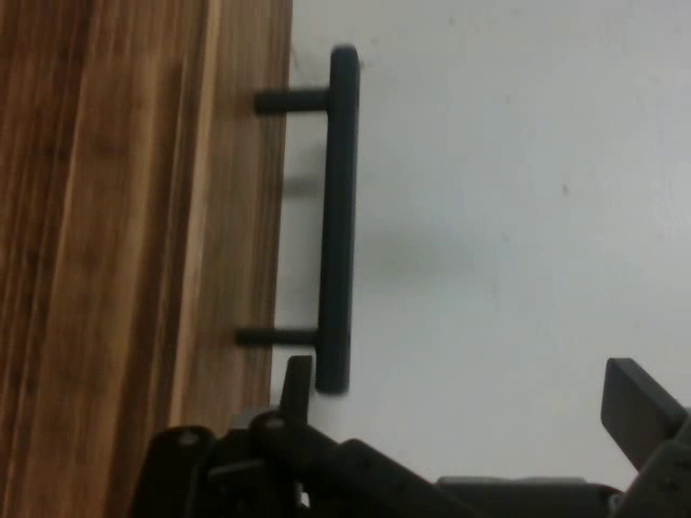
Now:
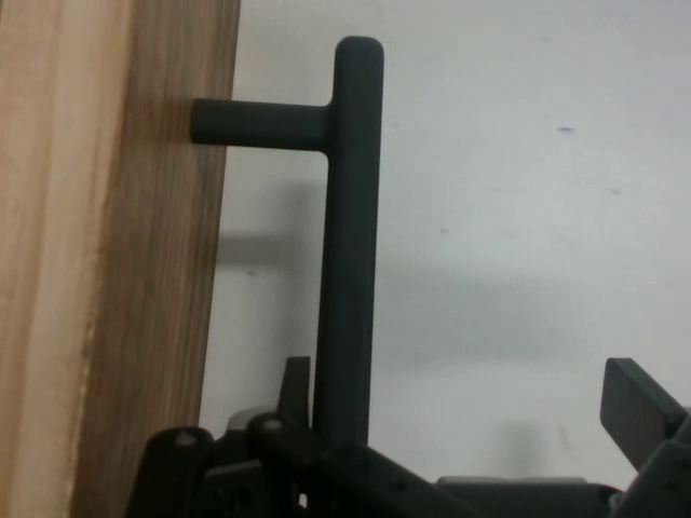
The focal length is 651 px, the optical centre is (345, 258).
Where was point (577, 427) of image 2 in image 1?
out of view
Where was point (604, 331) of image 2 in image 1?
out of view
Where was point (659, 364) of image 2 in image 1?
out of view
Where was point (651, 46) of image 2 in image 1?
out of view
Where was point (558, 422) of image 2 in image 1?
out of view
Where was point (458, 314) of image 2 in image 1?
out of view
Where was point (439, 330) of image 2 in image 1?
out of view
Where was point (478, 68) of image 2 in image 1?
out of view
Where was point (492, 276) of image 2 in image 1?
out of view
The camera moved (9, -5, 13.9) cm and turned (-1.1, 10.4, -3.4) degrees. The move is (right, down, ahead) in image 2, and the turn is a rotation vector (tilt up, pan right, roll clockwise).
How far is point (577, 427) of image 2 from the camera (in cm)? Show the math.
Same point in image 1: out of view, so can't triangulate
Depth by eye ≈ 23.4 cm
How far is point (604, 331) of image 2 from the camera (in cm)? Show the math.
Same point in image 1: out of view, so can't triangulate
Depth by eye ≈ 24.3 cm
